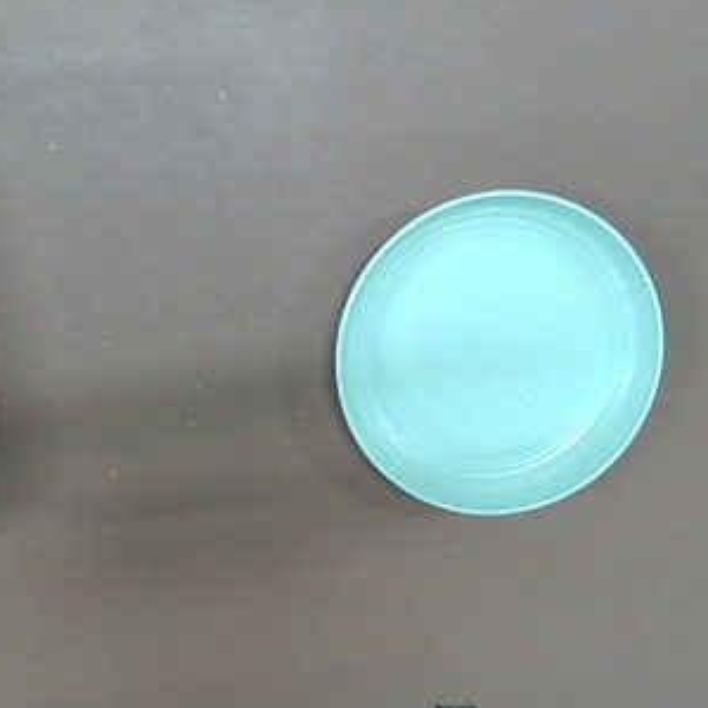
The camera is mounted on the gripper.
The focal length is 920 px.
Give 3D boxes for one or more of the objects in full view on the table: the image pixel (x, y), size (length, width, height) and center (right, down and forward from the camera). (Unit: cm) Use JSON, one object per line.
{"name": "blue plate", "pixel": [498, 354], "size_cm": [19.5, 19.3, 1.7], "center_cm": [8.8, 0.2, 58.7]}

